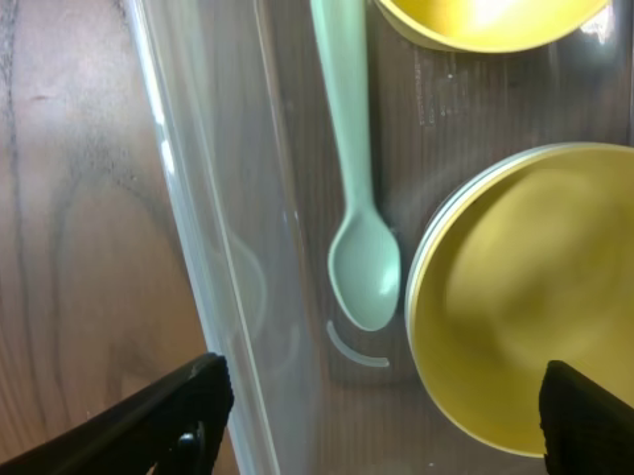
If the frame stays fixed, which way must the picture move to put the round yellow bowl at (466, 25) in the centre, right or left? left
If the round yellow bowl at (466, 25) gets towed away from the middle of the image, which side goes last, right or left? left
